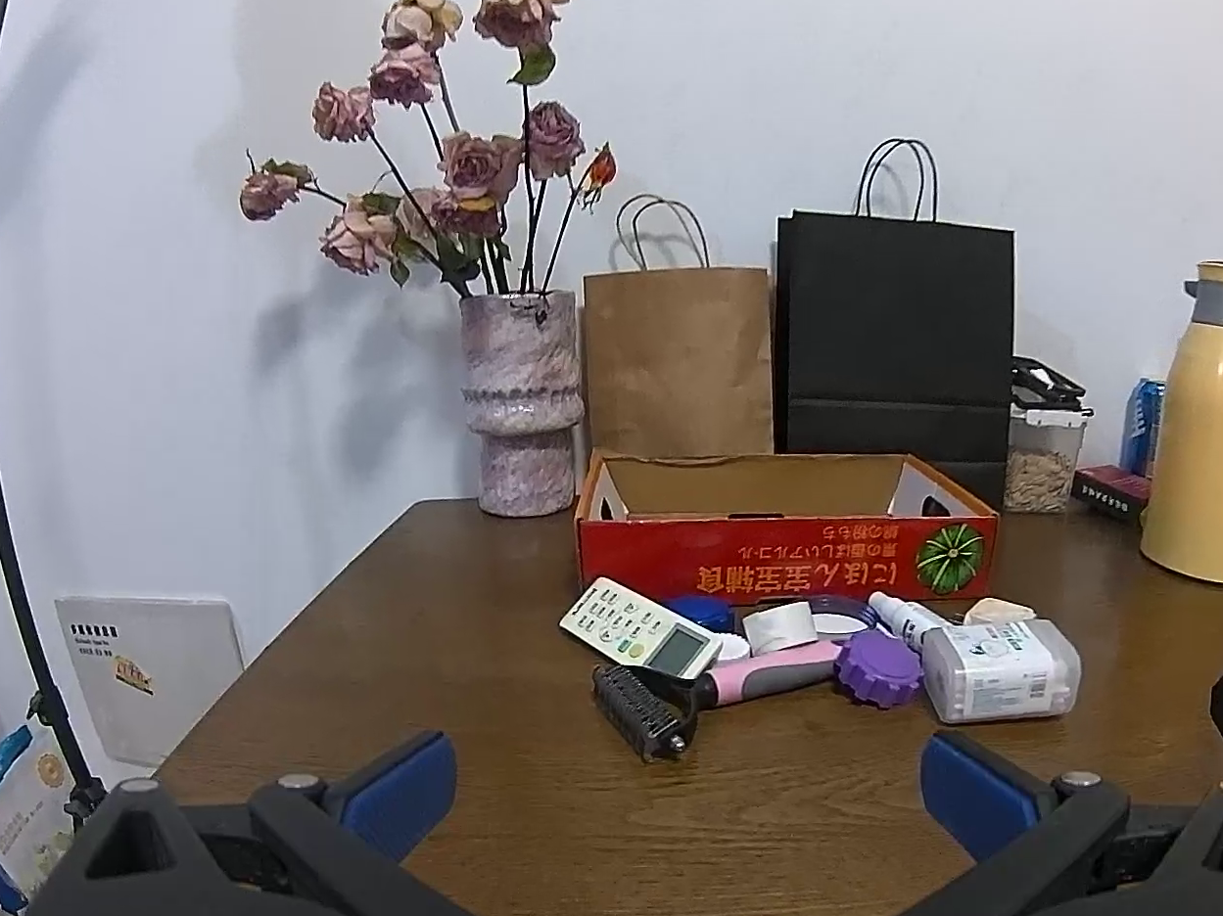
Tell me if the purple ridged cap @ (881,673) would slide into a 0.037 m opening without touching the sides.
No.

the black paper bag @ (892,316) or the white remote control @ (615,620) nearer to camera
The white remote control.

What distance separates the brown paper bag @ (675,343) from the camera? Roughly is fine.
Approx. 0.78 m.

